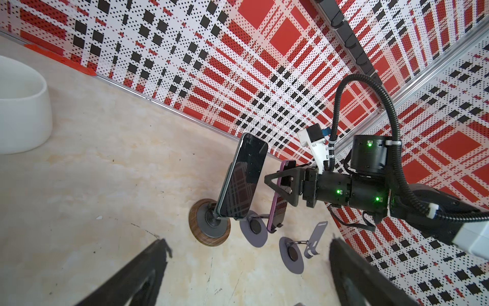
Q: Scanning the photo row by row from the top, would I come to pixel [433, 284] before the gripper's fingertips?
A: no
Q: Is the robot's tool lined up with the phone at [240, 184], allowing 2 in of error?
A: no
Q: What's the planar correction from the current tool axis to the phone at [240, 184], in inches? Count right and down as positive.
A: -0.5, 4.1
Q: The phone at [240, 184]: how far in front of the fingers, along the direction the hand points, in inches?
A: 7.5
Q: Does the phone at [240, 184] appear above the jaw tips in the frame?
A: yes
